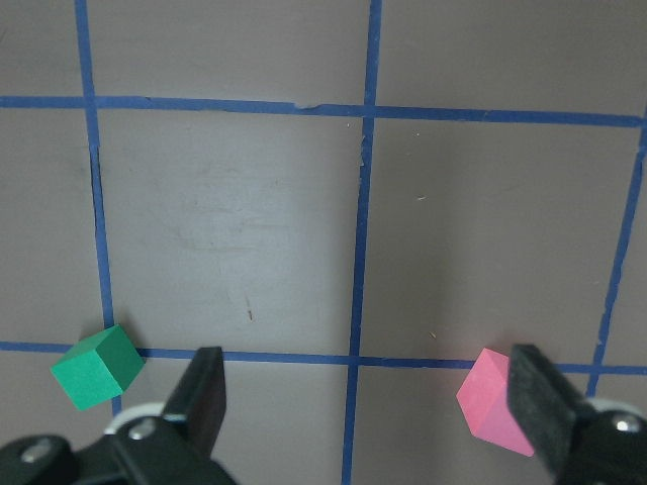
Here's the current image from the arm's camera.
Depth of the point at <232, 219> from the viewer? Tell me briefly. Depth: 43.1 cm.
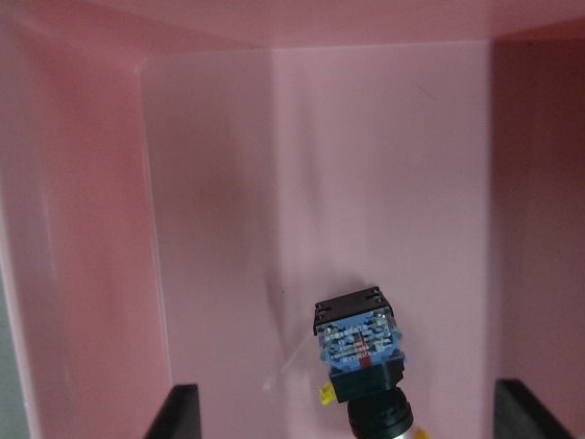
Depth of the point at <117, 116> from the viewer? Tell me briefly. Depth: 19.8 cm.
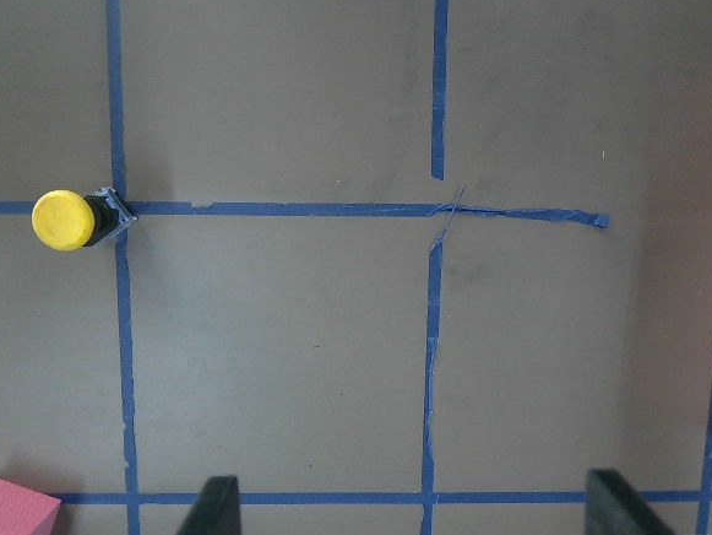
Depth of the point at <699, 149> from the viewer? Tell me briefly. Depth: 43.6 cm.
